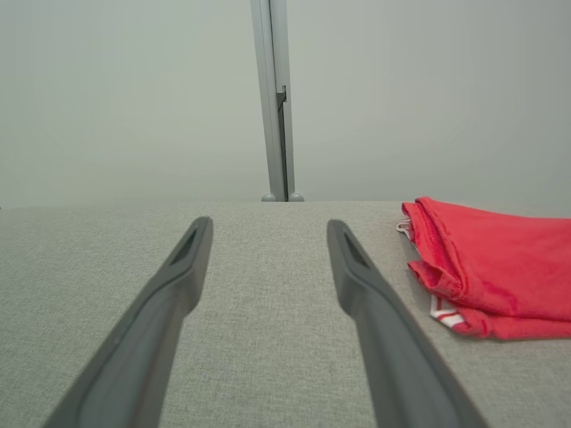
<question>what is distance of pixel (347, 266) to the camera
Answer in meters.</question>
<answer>0.084 meters.</answer>
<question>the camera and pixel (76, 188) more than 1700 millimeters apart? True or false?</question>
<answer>False.</answer>
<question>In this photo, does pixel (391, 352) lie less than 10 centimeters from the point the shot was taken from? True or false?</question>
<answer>True.</answer>
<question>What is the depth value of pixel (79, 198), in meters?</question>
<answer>0.843 meters.</answer>
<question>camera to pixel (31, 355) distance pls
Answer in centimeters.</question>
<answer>22.2 centimeters.</answer>
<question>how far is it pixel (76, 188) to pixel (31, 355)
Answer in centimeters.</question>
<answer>75.6 centimeters.</answer>
